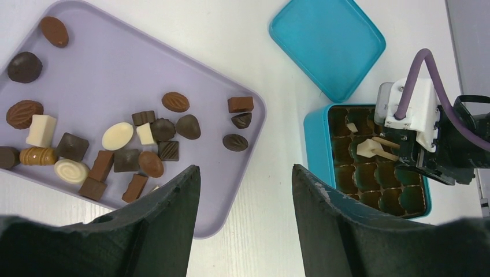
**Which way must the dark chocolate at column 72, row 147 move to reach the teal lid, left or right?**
right

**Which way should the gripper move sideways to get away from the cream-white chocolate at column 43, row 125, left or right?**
right

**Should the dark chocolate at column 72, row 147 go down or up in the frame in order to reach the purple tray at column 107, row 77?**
up

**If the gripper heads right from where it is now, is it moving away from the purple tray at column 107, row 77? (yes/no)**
Yes.

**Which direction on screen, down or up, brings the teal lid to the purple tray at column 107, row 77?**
down

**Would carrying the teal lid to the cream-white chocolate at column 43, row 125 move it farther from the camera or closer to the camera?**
closer

